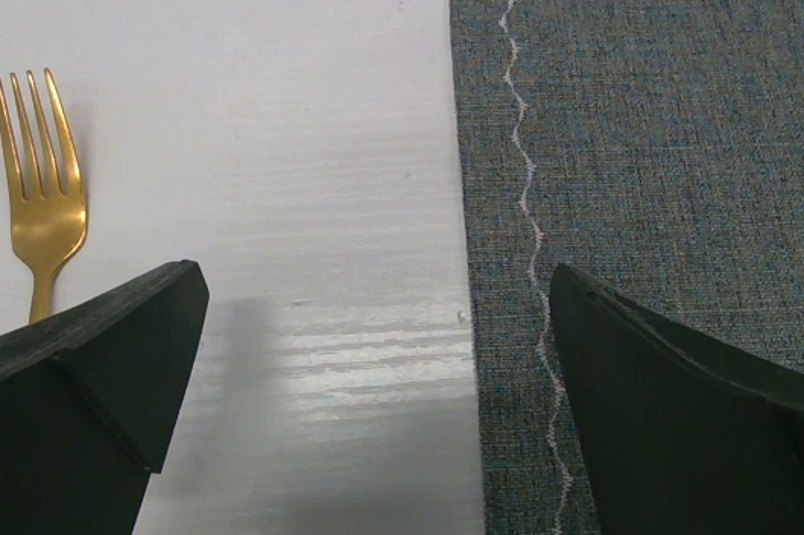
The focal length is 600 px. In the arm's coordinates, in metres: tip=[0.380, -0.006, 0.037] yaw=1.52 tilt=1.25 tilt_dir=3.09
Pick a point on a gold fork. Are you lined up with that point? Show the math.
Gold fork: pixel (49, 213)
Spot straight below the gripper: (382, 304)
Error right in the image ≈ -0.111 m
Error up in the image ≈ 0.028 m
Image right, in the arm's axes = (cos(yaw), sin(yaw)) = (cos(1.52), sin(1.52)) = (0.051, 0.999)
Image up, in the arm's axes = (-sin(yaw), cos(yaw)) = (-0.999, 0.051)
Move = error right · image right + error up · image up = -0.111 · (0.051, 0.999) + 0.028 · (-0.999, 0.051) = (-0.034, -0.109) m
Goal = tip + move = (0.380, -0.006) + (-0.034, -0.109) = (0.346, -0.115) m
Distance to move = √((-0.034)² + (-0.109)²) = 0.114 m
Lined up (within 0.02 m)? 0.114 ≥ 0.02, so no
